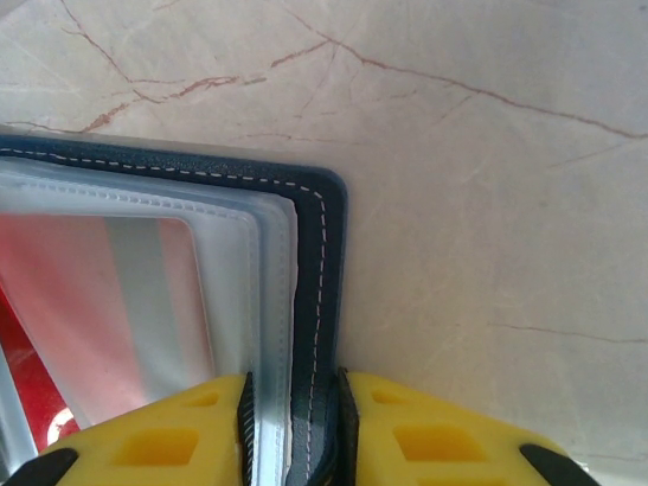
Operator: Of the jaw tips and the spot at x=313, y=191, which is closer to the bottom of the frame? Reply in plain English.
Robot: The jaw tips are closer to the bottom edge than the spot at x=313, y=191.
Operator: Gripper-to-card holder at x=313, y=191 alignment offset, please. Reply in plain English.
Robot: Needs 0.3 cm right and 4.2 cm up to point at the card holder at x=313, y=191.
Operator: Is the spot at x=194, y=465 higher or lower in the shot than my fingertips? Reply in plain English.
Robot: In the shot, the spot at x=194, y=465 appears lower than the fingertips.
